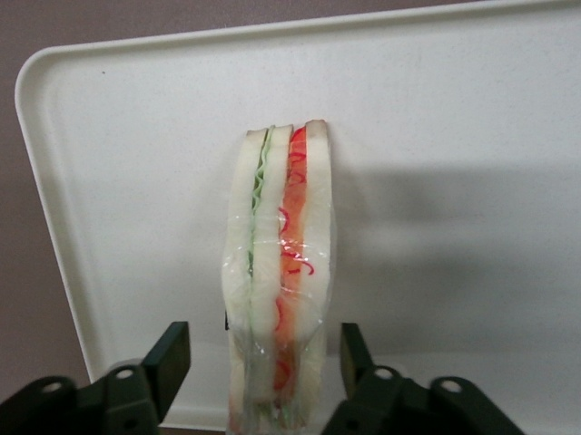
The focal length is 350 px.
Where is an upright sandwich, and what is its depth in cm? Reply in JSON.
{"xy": [277, 272], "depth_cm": 14.4}
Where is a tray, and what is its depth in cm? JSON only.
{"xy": [454, 118], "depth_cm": 18.6}
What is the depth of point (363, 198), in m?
0.204
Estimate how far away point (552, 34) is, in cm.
16.9
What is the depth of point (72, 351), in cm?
27.2
